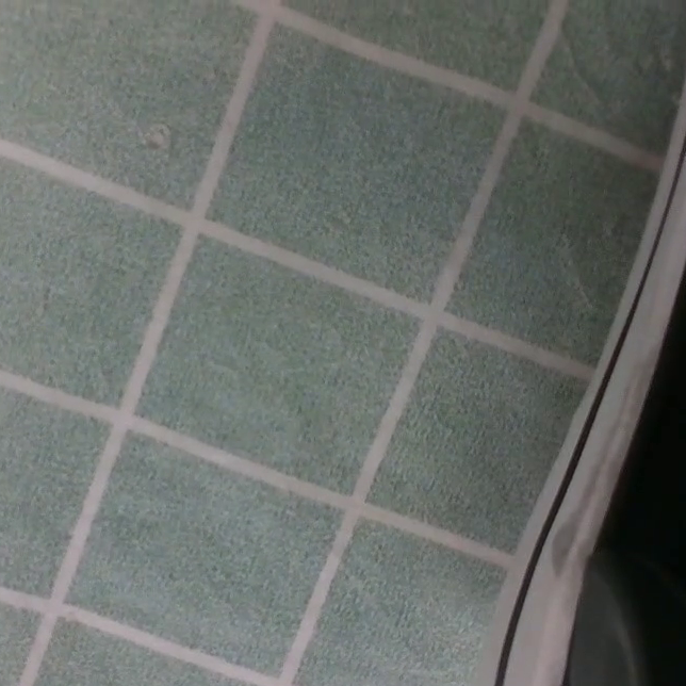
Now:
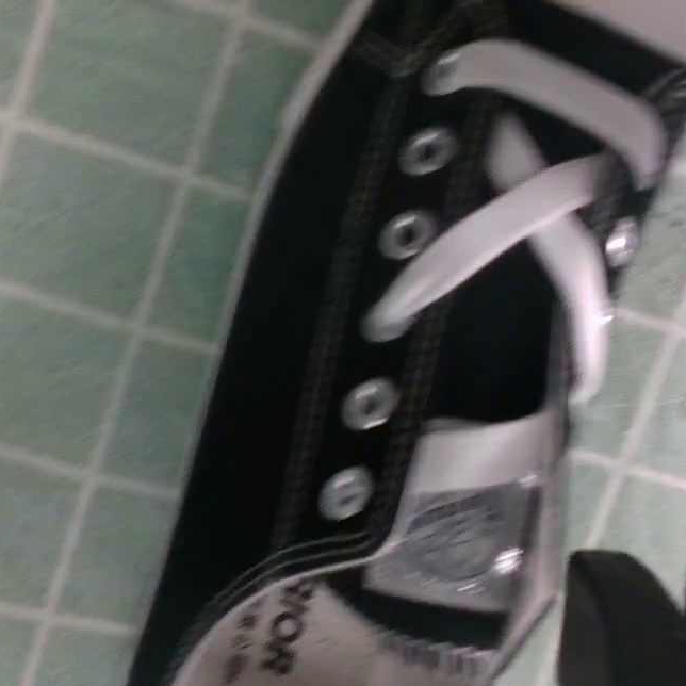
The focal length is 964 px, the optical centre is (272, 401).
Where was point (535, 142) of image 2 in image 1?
out of view
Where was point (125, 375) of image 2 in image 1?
[491, 174]
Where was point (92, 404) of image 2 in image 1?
[438, 213]
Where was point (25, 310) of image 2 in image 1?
[360, 65]
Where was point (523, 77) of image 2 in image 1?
out of view
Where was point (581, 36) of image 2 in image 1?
out of view
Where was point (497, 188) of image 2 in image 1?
out of view
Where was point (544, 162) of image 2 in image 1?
out of view
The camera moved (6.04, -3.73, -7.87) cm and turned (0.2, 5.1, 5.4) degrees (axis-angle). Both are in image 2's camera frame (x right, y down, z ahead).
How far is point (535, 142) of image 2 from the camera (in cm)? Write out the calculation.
In image 1: out of view, so can't triangulate
Estimated depth ≈ 20.3 cm
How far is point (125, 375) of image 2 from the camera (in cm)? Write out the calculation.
In image 1: (491, 174)
Lens distortion: small
With the camera's turn undone = (491, 174) rotated by (-0.2, -5.1, -5.4) degrees = (381, 166)
Parallax in x = 381 - 125 = 256 px
Pixels from centre = 381 - 272 = 109 px
Depth = (focal length × move right - pixels from centre × move ahead) / parallax = (964 × 6.04 - 109 × (-7.87)) / 256 = (5822.56 - (-857.83)) / 256 = 6680.39 / 256 = 26.1 cm
